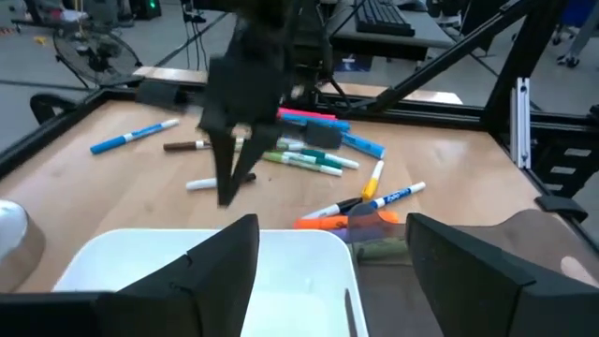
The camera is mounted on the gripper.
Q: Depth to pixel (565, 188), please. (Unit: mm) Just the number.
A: 608
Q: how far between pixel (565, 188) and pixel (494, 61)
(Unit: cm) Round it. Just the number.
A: 352
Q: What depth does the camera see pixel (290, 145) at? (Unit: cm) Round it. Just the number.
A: 47
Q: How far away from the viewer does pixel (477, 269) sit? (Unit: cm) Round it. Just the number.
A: 7
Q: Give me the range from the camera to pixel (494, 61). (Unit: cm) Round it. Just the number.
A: 343
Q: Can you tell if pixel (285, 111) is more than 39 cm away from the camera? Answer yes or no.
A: yes
